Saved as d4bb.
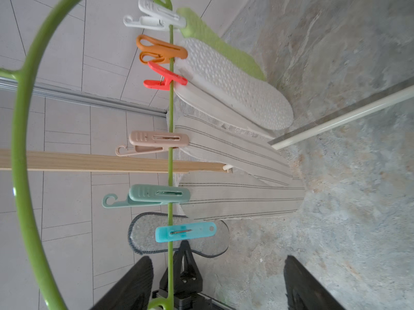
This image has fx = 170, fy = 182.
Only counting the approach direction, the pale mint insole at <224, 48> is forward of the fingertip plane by 23.1 cm.
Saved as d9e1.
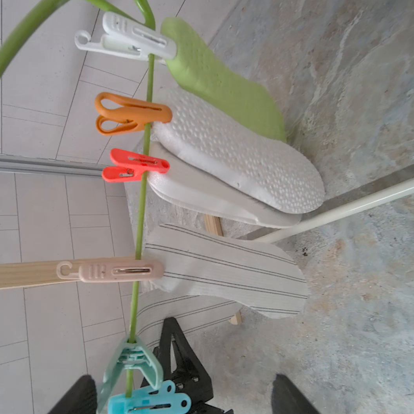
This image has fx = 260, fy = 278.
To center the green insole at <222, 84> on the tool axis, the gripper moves 4.0 cm to the right and 9.7 cm up.
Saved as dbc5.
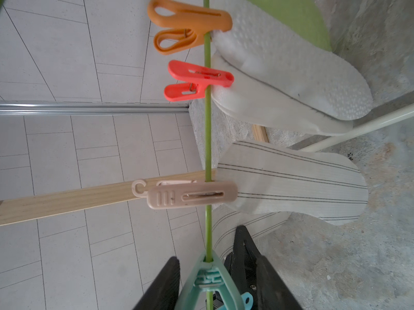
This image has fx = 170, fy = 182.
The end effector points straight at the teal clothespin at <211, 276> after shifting 0.2 cm to the left and 1.0 cm down.
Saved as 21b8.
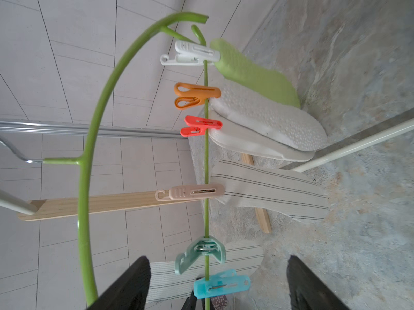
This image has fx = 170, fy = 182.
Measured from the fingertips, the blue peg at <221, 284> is 9.9 cm away.
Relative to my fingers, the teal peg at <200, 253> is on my left.
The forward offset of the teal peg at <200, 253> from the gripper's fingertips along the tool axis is 5.0 cm.
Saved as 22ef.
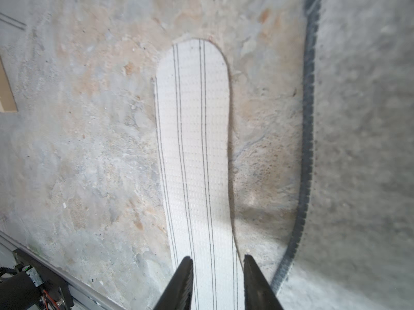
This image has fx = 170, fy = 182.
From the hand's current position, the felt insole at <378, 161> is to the right.
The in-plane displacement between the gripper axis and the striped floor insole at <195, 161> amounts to 1.5 cm to the left and 3.7 cm up.
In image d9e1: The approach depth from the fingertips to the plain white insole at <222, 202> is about 16.7 cm.
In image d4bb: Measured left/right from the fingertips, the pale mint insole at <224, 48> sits 1.1 cm to the right.
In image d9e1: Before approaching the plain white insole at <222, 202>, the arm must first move 3.8 cm to the right and 0.5 cm up.
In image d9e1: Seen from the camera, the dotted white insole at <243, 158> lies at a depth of 23.9 cm.
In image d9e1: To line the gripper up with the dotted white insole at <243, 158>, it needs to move 5.6 cm to the right.
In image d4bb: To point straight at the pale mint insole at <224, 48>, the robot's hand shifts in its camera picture up.
